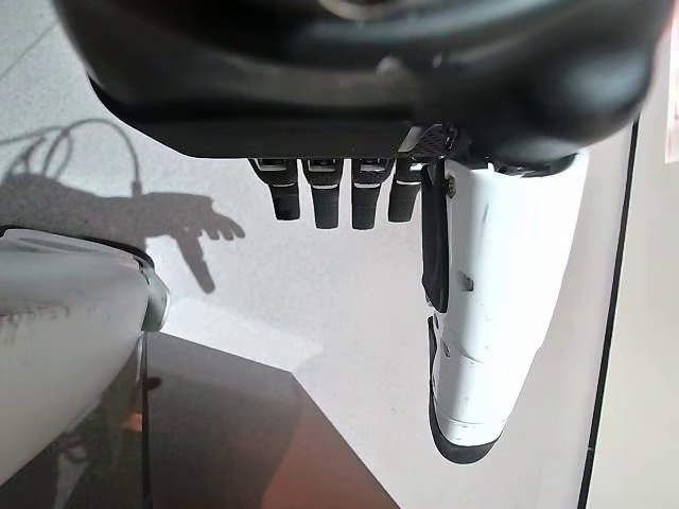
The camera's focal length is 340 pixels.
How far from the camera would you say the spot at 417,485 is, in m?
0.884 metres.
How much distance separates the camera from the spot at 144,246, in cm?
52.8 centimetres.
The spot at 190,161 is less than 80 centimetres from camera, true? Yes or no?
Yes.
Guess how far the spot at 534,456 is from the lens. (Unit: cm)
124.2 centimetres.
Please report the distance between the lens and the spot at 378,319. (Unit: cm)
81.8 centimetres.
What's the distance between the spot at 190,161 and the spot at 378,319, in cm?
51.9 centimetres.
